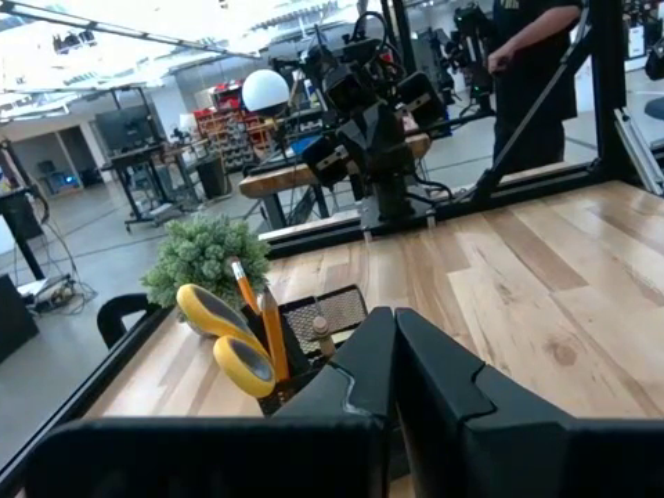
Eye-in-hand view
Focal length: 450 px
From the look of it, the surface at (61, 336) is 329.5 centimeters from the camera.
The z-distance from the camera to the surface at (594, 32) is 64.6 centimeters.
The surface at (570, 291) appears at a camera distance of 44.0 centimeters.
The estimated distance from the surface at (573, 233) to the surface at (498, 469) is 59.5 centimeters.
Between the surface at (89, 309) and the surface at (498, 469), the greater distance from the camera belongs to the surface at (89, 309).
Seen from the camera, the surface at (569, 404) lies at a depth of 30.7 centimeters.
